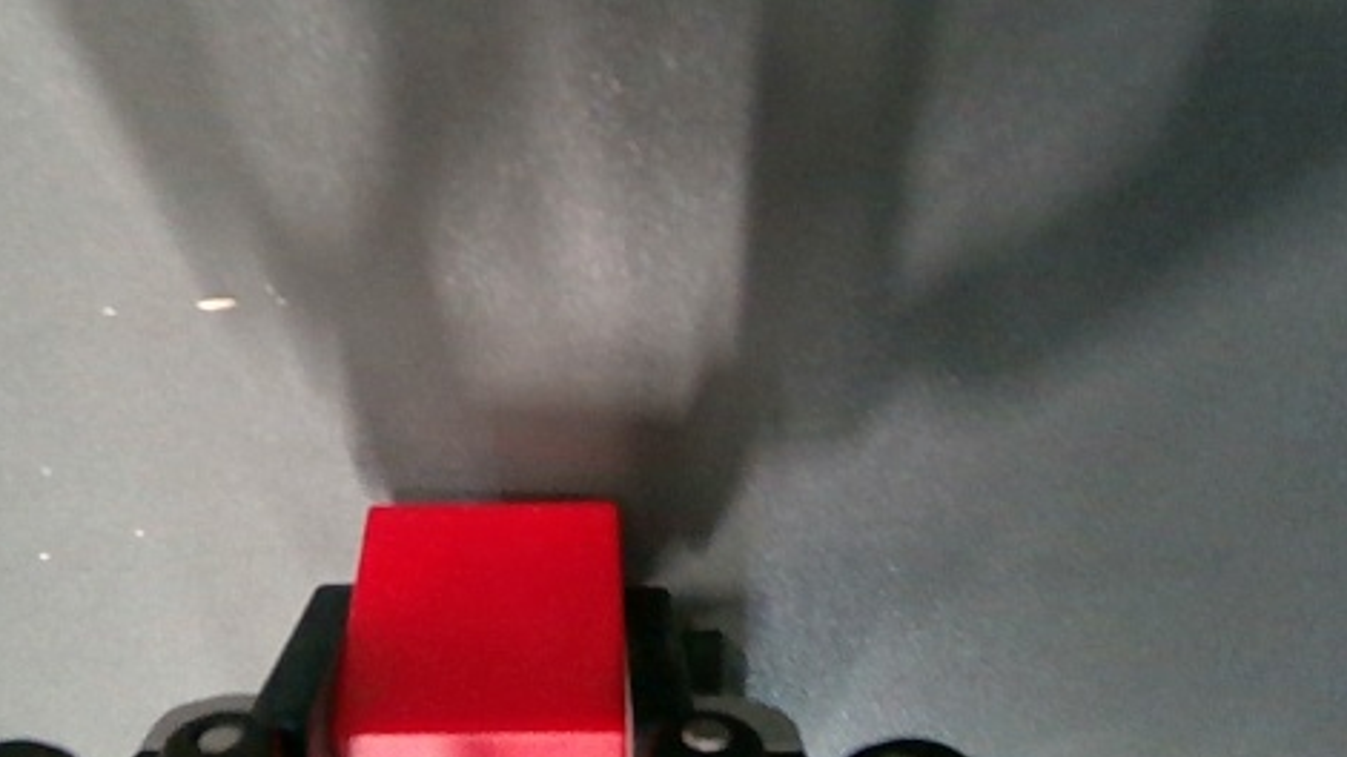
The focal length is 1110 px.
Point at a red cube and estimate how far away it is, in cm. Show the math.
Position in the image: (485, 660)
Edge pixels: (339, 685), (626, 685)
Size in the image = 626 − 339 = 287 px
Real size ≈ 3.4 cm
Distance = focal length × real size / size in the image = 1110 × 3.4 / 287 = 13.1 cm
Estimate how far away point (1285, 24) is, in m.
0.101
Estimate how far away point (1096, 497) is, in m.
0.147
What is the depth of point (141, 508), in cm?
17.2
